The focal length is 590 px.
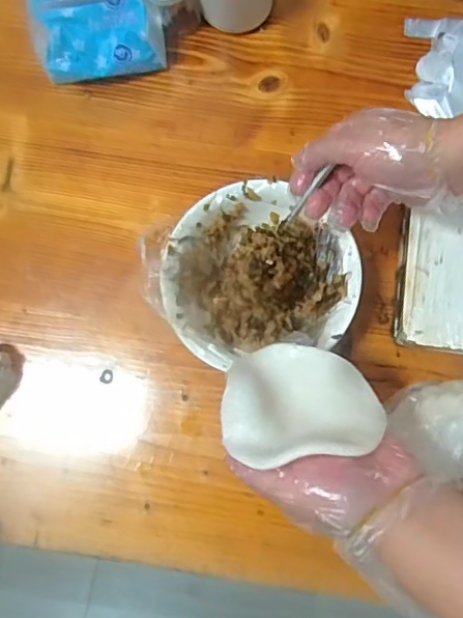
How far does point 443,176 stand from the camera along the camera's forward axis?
0.392 meters

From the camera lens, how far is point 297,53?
0.600 meters

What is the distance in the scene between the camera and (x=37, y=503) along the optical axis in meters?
0.569

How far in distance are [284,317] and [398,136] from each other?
0.202 metres

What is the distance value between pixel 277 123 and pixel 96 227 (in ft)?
0.694

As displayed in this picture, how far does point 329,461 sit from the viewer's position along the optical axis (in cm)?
39.7

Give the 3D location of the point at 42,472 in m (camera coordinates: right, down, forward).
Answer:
(-0.163, 0.137, 0.575)

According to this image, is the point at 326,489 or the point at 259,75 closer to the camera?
the point at 326,489

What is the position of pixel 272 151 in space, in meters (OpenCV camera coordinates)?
(0.044, -0.166, 0.591)

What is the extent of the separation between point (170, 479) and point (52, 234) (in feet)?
0.853

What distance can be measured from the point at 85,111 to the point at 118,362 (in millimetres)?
263

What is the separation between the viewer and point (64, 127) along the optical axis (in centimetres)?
61.6

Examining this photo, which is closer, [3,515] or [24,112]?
[3,515]

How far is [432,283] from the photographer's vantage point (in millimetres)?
511

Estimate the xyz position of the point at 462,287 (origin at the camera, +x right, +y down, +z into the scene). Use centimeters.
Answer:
(20.7, -2.1, 50.8)

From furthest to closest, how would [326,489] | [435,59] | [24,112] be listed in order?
[24,112] > [435,59] > [326,489]

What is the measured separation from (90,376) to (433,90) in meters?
0.444

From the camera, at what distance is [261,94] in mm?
599

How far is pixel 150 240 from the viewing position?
58.7 centimetres

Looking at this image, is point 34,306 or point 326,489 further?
point 34,306

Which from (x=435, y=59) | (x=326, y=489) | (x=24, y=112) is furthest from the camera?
(x=24, y=112)

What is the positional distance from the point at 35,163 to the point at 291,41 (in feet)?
0.979

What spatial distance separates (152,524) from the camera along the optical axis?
1.815 feet
